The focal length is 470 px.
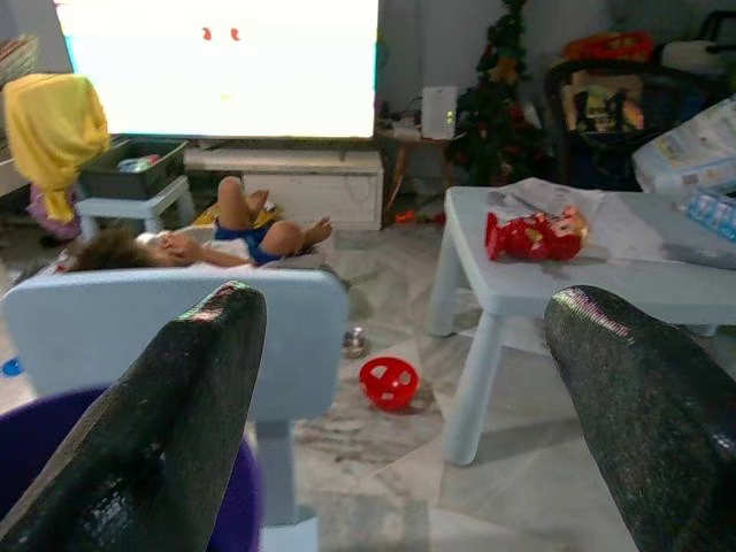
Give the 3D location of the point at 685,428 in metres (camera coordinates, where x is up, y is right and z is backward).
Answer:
(-0.021, 0.041, -0.060)

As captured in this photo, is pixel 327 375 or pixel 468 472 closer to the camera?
pixel 327 375

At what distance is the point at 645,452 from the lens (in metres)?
0.069

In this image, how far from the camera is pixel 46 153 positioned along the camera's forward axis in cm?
139.2

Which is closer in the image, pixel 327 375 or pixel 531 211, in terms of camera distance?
pixel 327 375

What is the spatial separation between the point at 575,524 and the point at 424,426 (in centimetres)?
35.8

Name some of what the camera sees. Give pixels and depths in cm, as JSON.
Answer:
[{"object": "red packet", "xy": [536, 235], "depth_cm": 84.9}]

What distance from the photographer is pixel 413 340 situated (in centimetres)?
135.6

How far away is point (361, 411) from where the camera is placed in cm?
113.8

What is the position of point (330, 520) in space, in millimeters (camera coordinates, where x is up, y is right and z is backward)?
(-493, -71, -915)

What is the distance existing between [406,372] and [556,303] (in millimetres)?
1114

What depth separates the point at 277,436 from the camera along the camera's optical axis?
0.572 meters

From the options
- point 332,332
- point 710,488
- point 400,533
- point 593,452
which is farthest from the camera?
point 400,533

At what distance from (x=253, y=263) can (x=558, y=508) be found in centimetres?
87.4

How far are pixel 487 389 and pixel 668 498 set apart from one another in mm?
877

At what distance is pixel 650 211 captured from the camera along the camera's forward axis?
1.069m

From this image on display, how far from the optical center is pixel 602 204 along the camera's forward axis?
109.3 centimetres

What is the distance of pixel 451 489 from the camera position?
0.967 meters
